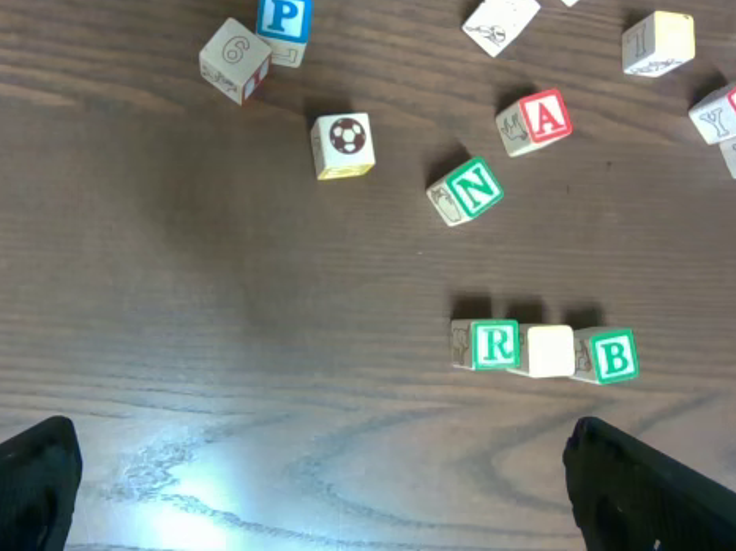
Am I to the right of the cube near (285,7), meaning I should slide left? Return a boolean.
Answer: True
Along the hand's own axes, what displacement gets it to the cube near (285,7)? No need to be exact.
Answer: 2 cm left, then 8 cm up, then 26 cm forward
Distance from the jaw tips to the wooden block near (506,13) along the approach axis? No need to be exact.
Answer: About 29 cm
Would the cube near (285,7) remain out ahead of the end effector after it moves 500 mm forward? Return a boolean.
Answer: False
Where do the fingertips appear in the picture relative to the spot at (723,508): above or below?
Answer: Above
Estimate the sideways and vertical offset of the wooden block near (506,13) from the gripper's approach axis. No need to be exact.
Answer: 12 cm right, then 7 cm up
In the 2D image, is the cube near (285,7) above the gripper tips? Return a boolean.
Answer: True
